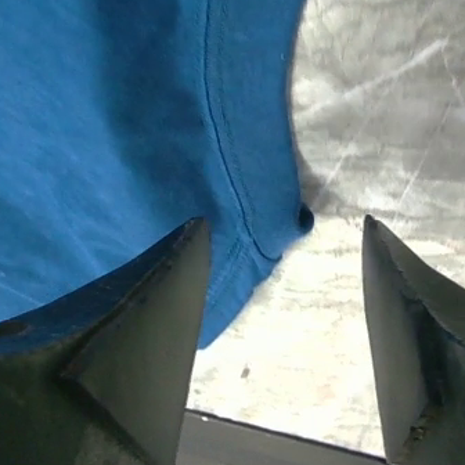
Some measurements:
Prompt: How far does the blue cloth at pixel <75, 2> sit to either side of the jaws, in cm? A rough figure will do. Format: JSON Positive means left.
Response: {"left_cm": 6}

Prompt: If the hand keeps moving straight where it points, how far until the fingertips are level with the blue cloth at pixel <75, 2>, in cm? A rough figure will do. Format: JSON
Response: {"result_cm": 4}

